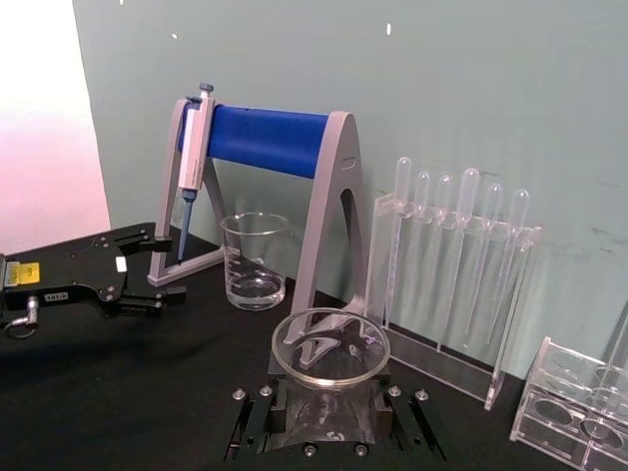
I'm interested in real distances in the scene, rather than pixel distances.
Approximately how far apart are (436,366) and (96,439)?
347mm

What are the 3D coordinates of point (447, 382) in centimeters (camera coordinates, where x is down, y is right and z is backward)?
(15.9, 14.4, -42.3)

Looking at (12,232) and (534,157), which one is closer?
(534,157)

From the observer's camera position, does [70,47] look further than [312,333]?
Yes

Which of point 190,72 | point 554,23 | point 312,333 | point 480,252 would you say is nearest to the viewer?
point 312,333

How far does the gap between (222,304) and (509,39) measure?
0.460 metres

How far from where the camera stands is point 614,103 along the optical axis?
32.5 centimetres

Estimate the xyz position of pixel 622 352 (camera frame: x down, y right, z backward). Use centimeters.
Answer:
(11.0, 28.9, -36.9)

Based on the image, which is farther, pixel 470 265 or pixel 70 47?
pixel 70 47

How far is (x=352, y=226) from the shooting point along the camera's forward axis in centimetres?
47.7

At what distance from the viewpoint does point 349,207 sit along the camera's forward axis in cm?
45.9

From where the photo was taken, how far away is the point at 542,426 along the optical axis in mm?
363

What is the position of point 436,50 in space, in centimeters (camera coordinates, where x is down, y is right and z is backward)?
(-19.2, 12.7, -40.6)

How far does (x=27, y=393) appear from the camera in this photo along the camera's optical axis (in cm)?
38.6

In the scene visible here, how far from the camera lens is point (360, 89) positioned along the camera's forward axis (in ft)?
1.556

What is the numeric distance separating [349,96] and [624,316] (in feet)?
1.205

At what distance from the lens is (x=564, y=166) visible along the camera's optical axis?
1.180 feet

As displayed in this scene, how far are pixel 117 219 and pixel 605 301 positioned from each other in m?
1.047

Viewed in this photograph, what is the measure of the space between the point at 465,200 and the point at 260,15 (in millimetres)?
392

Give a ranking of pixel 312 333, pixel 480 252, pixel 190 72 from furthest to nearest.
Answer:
pixel 190 72 > pixel 480 252 > pixel 312 333

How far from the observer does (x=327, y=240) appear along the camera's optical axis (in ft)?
1.872

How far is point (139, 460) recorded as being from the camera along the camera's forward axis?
0.323 meters

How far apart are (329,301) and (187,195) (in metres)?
0.250
